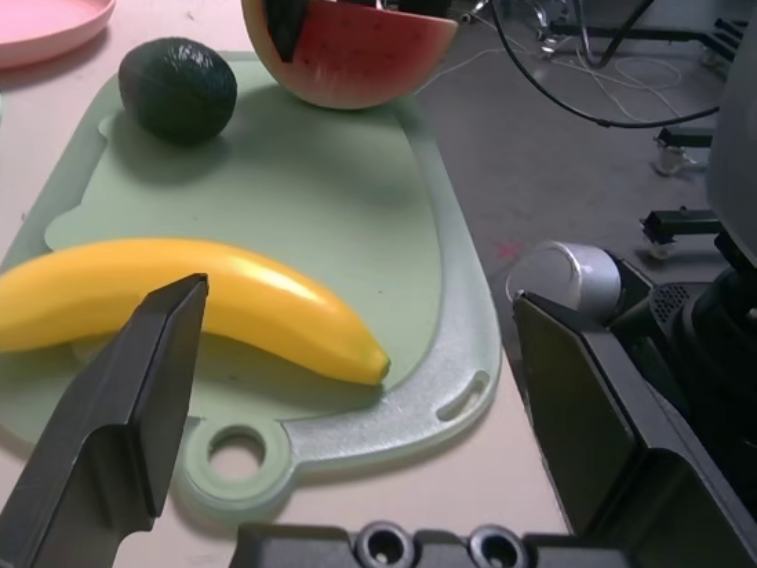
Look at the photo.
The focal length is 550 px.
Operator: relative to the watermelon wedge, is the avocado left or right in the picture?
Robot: left
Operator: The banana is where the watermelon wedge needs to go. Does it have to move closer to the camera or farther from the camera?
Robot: closer
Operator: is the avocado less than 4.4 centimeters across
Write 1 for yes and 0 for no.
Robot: 0
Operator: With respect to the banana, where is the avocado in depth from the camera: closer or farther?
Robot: farther
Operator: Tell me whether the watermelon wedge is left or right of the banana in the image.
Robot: right
